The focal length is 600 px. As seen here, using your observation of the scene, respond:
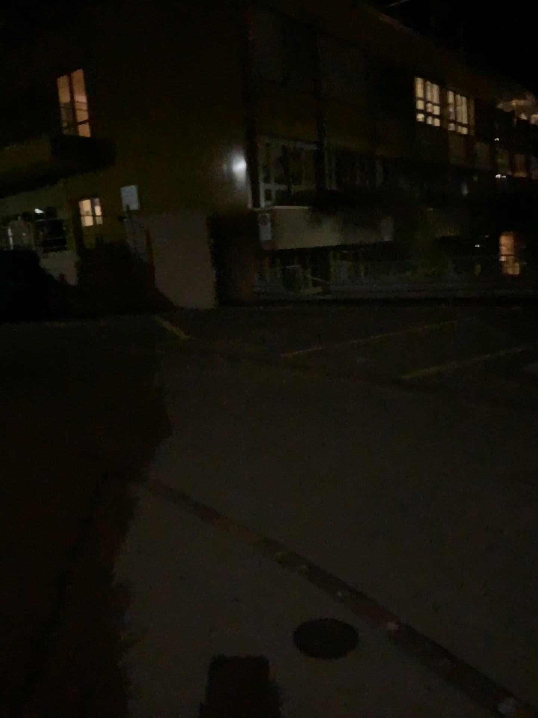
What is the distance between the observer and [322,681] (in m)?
2.20

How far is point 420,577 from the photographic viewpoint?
284 cm

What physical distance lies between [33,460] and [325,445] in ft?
7.72

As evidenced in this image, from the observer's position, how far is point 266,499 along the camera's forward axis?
3.88m

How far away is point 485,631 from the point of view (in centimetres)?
244

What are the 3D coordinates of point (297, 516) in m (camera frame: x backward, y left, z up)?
(-3.60, -0.18, -0.99)

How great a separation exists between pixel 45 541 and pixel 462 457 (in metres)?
2.91

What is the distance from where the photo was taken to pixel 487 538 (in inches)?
126

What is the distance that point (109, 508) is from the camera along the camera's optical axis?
3.88m

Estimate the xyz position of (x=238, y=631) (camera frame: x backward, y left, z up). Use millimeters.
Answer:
(-2500, 124, -1169)

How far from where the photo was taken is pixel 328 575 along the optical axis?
2916 millimetres

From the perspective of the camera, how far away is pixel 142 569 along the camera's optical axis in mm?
3055

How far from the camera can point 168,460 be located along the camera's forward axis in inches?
186

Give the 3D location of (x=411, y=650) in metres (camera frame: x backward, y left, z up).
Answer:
(-2.33, -0.56, -1.17)

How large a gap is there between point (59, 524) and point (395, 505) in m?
2.06

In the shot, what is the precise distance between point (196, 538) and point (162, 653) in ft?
3.30
